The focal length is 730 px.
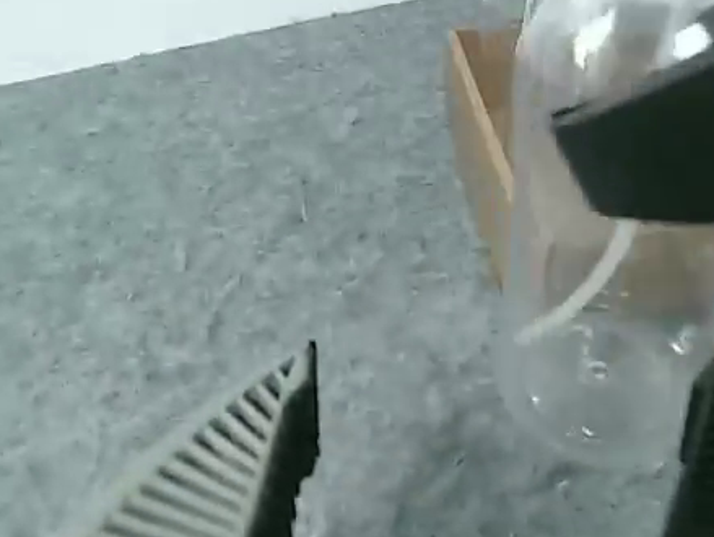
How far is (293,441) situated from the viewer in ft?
0.36

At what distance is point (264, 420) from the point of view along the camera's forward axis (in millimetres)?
106

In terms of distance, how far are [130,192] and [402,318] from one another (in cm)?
16.7

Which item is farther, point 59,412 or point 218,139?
point 218,139

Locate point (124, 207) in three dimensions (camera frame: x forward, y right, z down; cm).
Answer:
(36.9, -11.5, -3.0)

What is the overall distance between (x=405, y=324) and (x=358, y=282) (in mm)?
31

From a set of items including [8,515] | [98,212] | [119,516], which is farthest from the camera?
[98,212]

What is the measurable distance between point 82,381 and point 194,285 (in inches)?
2.30

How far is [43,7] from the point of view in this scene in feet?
1.48

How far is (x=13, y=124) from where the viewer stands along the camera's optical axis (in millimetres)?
429

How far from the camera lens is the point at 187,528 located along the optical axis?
87 mm

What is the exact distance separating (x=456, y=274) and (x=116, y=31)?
11.74 inches

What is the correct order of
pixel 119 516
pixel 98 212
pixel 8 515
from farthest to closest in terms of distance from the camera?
1. pixel 98 212
2. pixel 8 515
3. pixel 119 516

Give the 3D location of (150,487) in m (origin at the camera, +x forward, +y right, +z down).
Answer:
(0.093, -0.025, 0.027)

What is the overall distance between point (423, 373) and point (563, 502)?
0.227ft

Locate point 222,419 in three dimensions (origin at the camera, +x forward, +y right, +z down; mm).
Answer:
(106, -19, 21)

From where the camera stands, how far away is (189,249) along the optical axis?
34.4 cm

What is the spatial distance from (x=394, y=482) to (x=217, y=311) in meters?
0.11

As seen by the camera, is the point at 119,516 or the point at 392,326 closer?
the point at 119,516

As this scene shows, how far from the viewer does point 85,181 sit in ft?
1.27

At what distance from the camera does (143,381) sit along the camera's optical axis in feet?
0.96

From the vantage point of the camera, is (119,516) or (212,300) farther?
(212,300)

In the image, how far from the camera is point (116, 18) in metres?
0.47
